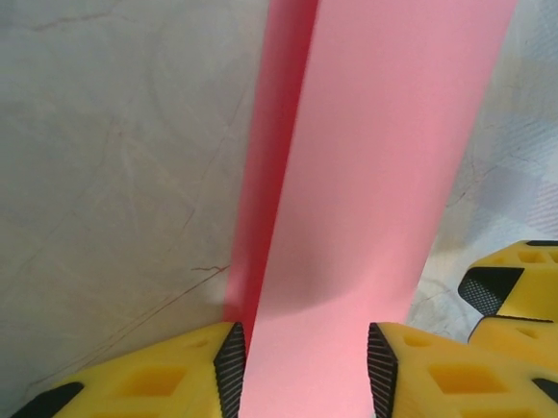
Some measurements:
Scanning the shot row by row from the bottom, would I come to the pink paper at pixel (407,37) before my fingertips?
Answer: No.
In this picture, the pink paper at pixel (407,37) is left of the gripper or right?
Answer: Right for the pink paper at pixel (407,37).
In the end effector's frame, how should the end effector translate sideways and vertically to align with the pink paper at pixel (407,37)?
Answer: Go 1.0 inches to the right and 2.6 inches up.
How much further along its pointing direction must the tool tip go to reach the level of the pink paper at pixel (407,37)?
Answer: Roughly 1.4 inches ahead of the tips.
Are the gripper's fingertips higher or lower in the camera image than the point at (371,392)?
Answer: The gripper's fingertips are higher in the camera image.
